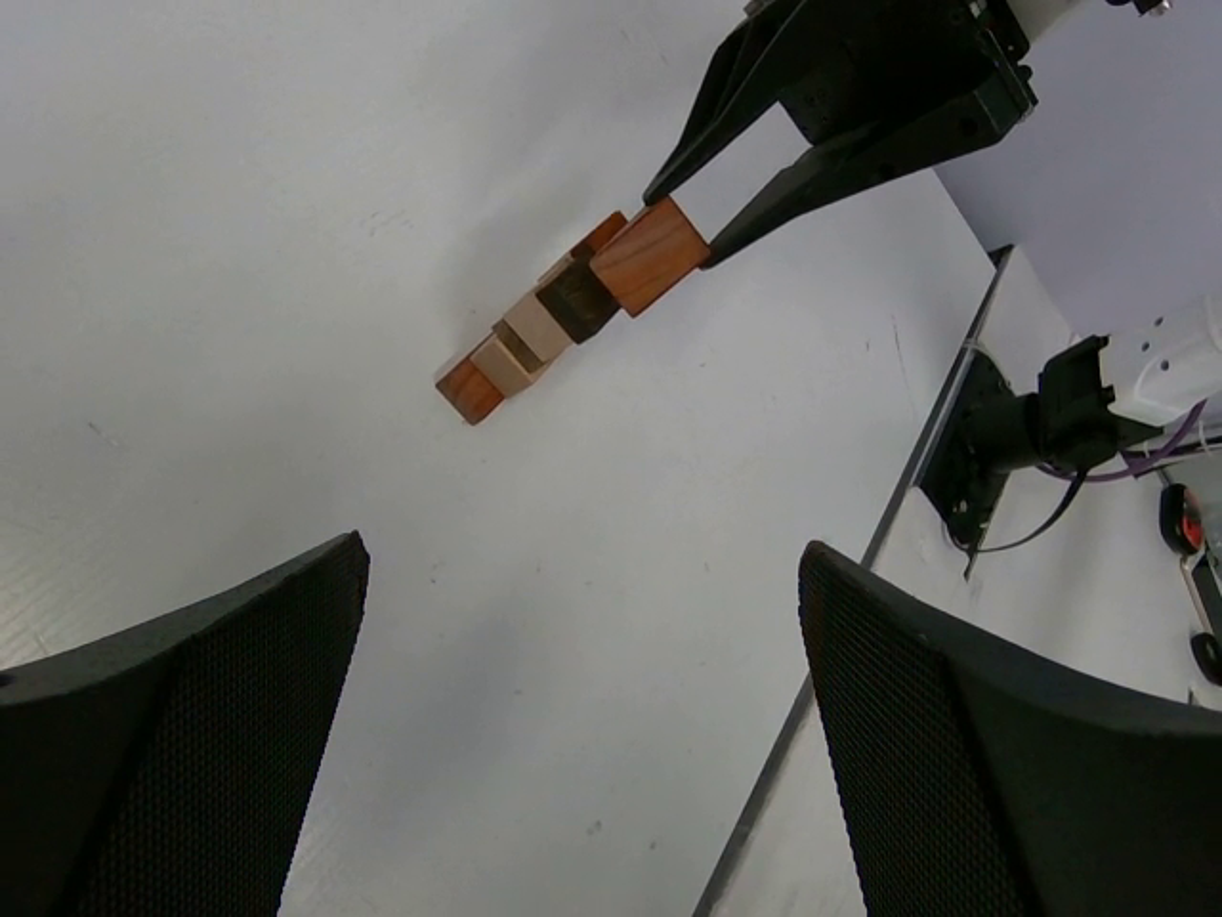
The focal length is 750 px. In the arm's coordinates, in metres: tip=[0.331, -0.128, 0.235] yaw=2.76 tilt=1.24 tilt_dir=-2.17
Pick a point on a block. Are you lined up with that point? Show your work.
Block: pixel (659, 247)
Going straight down, the gripper lands at: (317, 625)
Offset right in the image ≈ 0.080 m
Offset up in the image ≈ 0.143 m
Image right, in the arm's axes = (cos(yaw), sin(yaw)) = (cos(2.76), sin(2.76)) = (-0.928, 0.372)
Image up, in the arm's axes = (-sin(yaw), cos(yaw)) = (-0.372, -0.928)
Move = offset right * image right + offset up * image up = 0.080 * (-0.928, 0.372) + 0.143 * (-0.372, -0.928) = (-0.127, -0.103) m
New position = tip + move = (0.331, -0.128) + (-0.127, -0.103) = (0.204, -0.231) m
Distance to move = sqrt((-0.127)^2 + (-0.103)^2) = 0.164 m
Lined up (within 0.02 m)? 0.164 >= 0.02, so no
